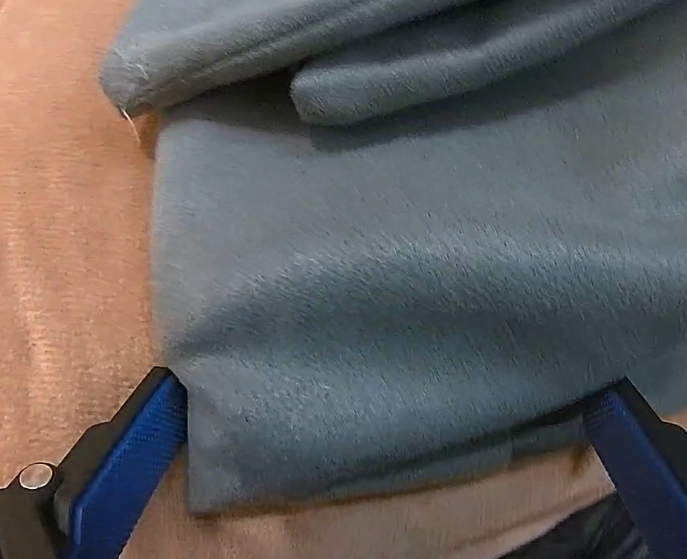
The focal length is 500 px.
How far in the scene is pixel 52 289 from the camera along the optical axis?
0.105 meters

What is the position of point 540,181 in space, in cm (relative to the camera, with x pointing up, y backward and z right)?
(1.8, -8.7, 3.7)

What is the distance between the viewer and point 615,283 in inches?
2.84

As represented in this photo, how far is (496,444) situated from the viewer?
0.104 meters

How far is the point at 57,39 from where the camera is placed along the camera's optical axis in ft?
0.420

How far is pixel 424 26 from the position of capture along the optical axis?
0.290 feet

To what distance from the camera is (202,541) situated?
99 millimetres

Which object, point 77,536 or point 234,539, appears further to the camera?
point 234,539

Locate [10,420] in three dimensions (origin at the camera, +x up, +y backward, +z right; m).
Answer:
(-0.035, -0.093, -0.078)

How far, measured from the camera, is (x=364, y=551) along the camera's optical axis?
0.346ft

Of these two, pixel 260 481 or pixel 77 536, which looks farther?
pixel 260 481

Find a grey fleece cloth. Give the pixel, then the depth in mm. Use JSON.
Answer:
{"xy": [459, 184], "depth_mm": 89}

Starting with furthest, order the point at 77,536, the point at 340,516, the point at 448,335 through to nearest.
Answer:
the point at 340,516 > the point at 448,335 > the point at 77,536

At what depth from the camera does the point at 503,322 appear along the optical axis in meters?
0.081

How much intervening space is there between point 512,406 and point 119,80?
11.4 cm

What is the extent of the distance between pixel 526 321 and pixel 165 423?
0.073 m

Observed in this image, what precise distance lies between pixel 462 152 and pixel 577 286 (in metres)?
0.036

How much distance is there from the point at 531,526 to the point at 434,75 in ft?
0.371
